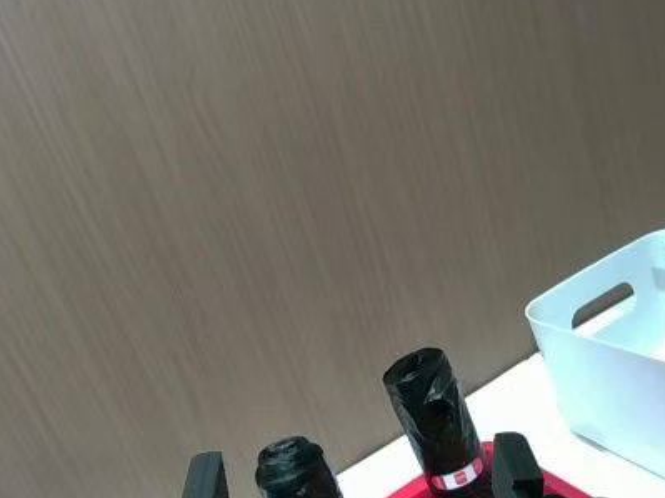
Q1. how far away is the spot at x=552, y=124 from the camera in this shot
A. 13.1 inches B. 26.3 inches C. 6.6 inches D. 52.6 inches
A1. B

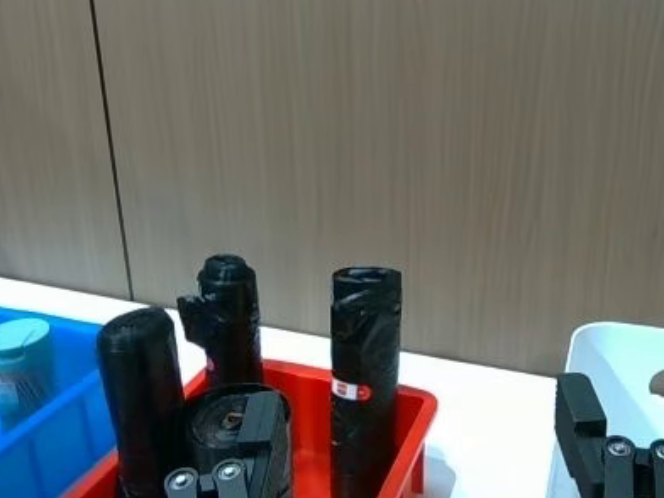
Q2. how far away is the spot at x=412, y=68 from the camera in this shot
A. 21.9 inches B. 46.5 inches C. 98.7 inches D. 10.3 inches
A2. A

